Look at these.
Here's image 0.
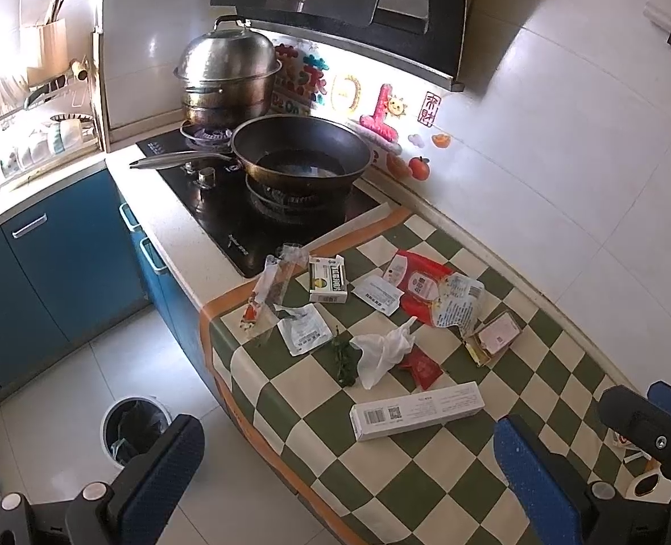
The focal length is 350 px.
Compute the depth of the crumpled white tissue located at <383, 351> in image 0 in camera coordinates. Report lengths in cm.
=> It's about 52.1 cm away.
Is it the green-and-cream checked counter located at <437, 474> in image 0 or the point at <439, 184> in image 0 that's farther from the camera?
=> The point at <439, 184> in image 0 is further.
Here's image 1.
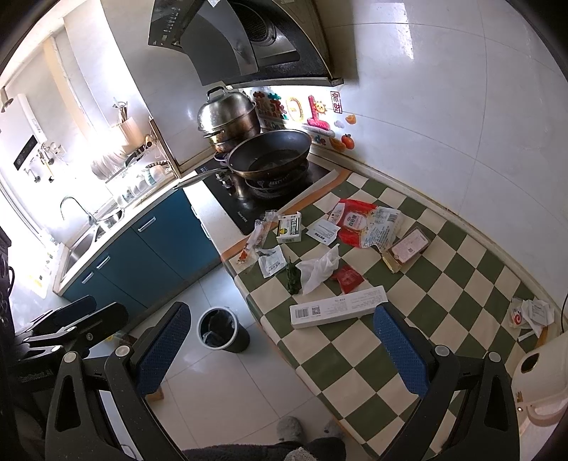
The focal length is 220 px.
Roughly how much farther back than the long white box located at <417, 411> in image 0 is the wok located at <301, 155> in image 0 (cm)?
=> About 35.4 cm.
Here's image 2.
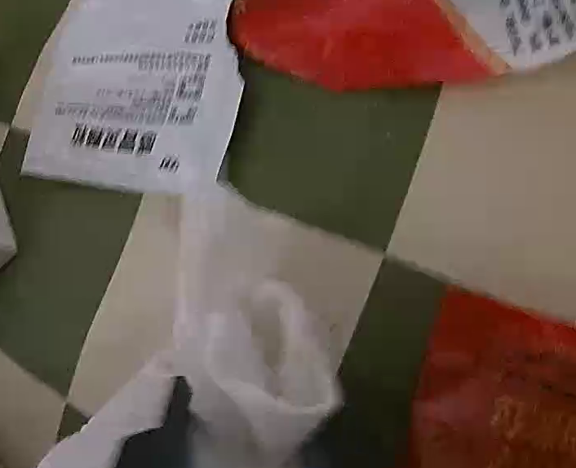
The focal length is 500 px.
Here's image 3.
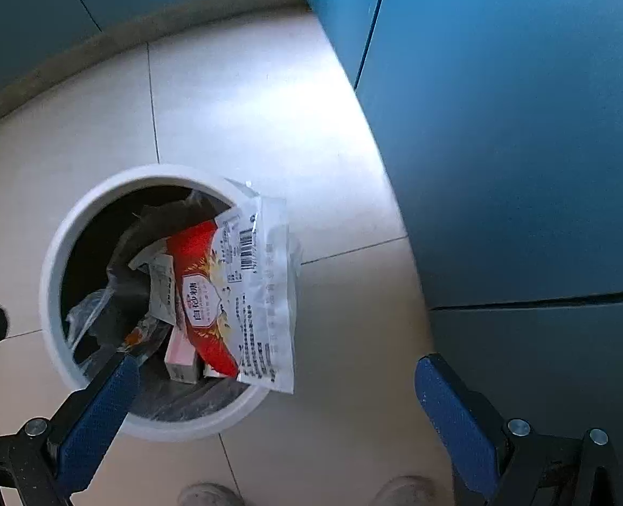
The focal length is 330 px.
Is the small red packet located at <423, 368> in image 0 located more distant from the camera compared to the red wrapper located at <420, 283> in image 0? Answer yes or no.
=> No.
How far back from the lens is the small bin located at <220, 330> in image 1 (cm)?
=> The depth is 115.1 cm.
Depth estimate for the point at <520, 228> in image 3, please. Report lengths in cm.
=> The camera is 20.7 cm from the point at <520, 228> in image 3.
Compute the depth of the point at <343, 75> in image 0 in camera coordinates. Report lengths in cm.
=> The camera is 81.0 cm from the point at <343, 75> in image 0.
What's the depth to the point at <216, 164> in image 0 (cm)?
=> Looks like 82.1 cm.
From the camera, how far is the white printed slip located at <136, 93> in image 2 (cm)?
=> 18.0 cm.
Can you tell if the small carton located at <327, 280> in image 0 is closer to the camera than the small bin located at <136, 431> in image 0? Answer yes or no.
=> Yes.
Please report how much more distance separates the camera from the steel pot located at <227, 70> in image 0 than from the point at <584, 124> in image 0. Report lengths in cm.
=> Around 27.3 cm deeper.
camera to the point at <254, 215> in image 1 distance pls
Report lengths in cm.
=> Its depth is about 72.9 cm.
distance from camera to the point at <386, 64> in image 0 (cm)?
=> About 62.2 cm from the camera.
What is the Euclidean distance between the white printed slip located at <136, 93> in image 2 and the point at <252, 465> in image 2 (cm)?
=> About 13.8 cm apart.
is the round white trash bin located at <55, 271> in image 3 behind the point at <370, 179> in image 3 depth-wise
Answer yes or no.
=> No.
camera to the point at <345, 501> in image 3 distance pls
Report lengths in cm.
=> I'd estimate 44.7 cm.
